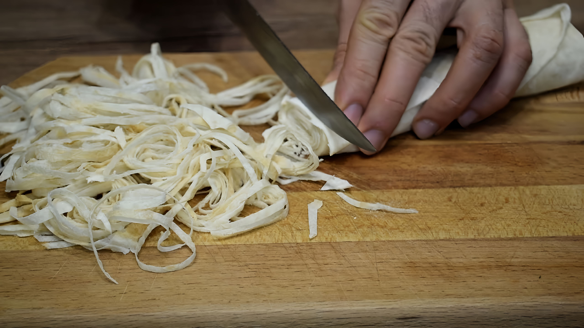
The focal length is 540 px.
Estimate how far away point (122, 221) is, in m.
0.219
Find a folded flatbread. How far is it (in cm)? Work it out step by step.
Pixel: (538, 78)
Edges: (281, 122), (582, 38)
Size in pixels = √((582 - 281)² + (122 - 38)²) = 313 px
Actual size ≈ 16.5 cm
Distance from the camera = focal length × actual size / size in pixels = 540 × 16.5 / 313 = 28.5 cm
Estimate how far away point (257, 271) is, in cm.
21.1
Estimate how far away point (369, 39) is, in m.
0.252
